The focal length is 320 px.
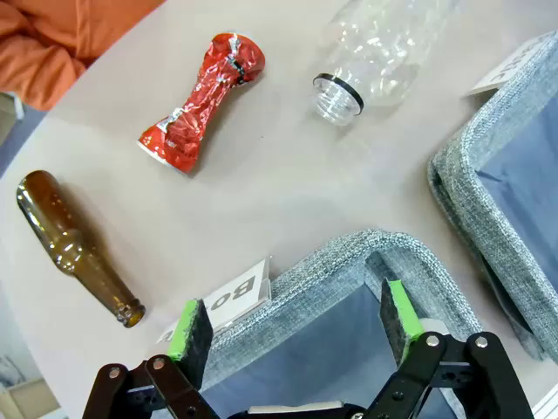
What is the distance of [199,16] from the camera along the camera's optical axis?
288 millimetres

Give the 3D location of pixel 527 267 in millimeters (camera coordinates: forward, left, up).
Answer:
(138, -141, -30)

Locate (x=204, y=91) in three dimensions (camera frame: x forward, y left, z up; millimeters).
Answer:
(228, 58, 95)

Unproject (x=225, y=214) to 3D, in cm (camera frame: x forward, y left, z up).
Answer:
(26.0, 4.5, 0.0)

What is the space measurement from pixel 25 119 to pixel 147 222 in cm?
187.7

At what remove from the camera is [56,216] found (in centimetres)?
24.0

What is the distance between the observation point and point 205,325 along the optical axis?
130 mm

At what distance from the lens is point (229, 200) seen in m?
0.260

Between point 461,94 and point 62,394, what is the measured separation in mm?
539

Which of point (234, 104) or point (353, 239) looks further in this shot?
point (234, 104)

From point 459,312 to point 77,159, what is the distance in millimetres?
372

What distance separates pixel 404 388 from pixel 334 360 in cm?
17.5

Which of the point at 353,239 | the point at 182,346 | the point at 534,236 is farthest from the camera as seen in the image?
the point at 534,236

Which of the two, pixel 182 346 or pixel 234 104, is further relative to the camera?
pixel 234 104

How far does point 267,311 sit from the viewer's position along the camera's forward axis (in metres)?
0.171

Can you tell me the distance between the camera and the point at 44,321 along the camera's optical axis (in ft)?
0.930

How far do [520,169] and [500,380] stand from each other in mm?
225

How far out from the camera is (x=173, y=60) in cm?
28.6

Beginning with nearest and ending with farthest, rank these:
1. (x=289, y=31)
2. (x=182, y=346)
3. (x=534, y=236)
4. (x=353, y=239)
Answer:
1. (x=182, y=346)
2. (x=353, y=239)
3. (x=534, y=236)
4. (x=289, y=31)

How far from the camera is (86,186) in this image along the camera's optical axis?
0.944 feet

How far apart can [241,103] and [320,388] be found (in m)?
0.253

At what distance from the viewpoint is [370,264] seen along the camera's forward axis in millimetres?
230

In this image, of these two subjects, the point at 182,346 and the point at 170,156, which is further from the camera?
the point at 170,156
